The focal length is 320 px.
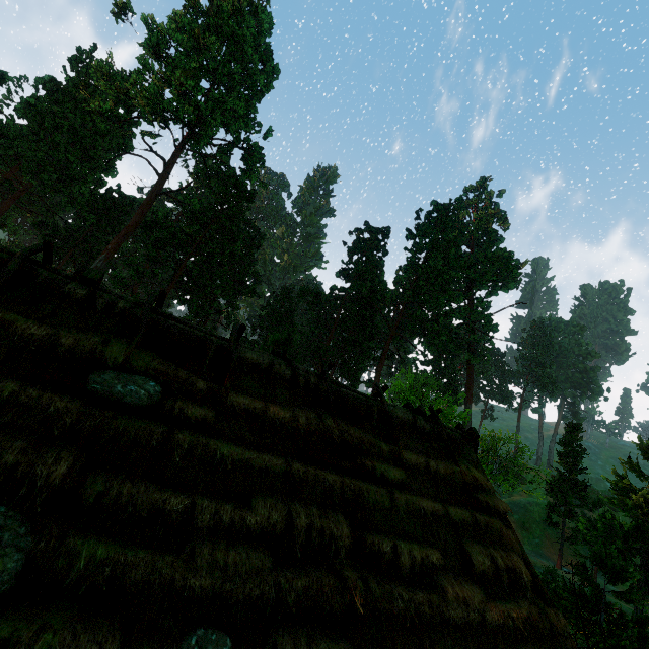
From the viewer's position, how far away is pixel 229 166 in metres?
43.5

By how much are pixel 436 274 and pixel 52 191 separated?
47701 mm

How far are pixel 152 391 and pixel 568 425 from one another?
49591mm

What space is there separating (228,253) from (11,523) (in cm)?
3699

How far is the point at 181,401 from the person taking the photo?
5055 millimetres

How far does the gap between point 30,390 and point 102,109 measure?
38467 mm

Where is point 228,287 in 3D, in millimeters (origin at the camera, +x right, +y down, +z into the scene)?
(-11259, -4349, 38125)

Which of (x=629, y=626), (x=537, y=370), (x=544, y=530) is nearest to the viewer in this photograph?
(x=629, y=626)

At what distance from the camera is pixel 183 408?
495 cm

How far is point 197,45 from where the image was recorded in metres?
37.8

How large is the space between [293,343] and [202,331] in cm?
1621

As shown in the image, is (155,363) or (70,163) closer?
(155,363)

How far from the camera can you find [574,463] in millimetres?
38906

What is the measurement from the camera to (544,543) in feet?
131

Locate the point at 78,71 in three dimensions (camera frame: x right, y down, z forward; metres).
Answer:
(-29.82, -30.68, 39.34)

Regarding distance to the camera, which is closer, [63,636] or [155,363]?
[63,636]

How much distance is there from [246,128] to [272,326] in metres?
24.2

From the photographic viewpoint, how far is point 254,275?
4559cm

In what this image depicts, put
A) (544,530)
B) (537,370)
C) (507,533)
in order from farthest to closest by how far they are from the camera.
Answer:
1. (537,370)
2. (544,530)
3. (507,533)

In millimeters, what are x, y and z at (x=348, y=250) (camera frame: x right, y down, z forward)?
(3550, -10953, 48344)

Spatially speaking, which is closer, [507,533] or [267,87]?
[507,533]

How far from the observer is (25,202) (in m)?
42.5

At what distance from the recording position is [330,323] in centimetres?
5147
